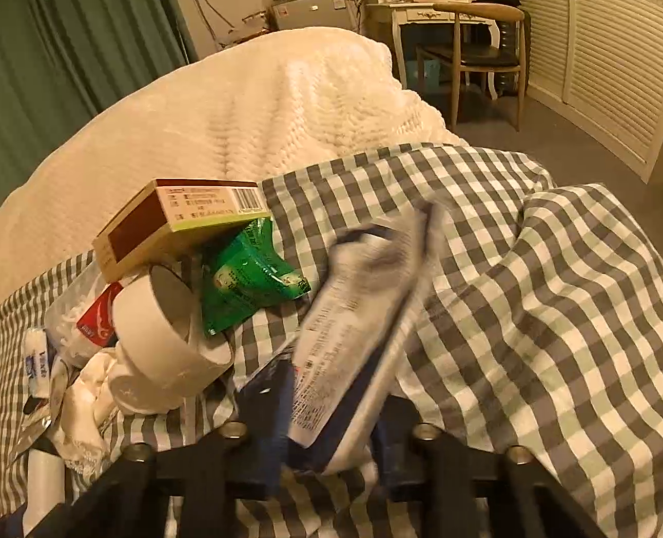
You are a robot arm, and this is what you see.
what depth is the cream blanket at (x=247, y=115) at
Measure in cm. 33.2
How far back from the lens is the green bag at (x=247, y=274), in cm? 17.6
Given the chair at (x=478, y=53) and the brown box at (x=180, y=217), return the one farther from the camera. chair
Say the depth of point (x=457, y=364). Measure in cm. 12.9
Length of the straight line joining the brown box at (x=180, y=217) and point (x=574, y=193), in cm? 21.4
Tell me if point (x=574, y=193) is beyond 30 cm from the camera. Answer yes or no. no
